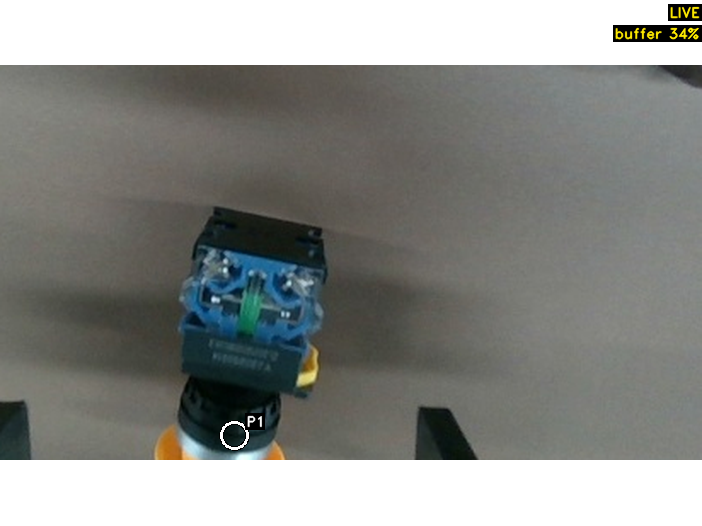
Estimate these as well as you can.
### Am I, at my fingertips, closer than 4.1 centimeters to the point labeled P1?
yes

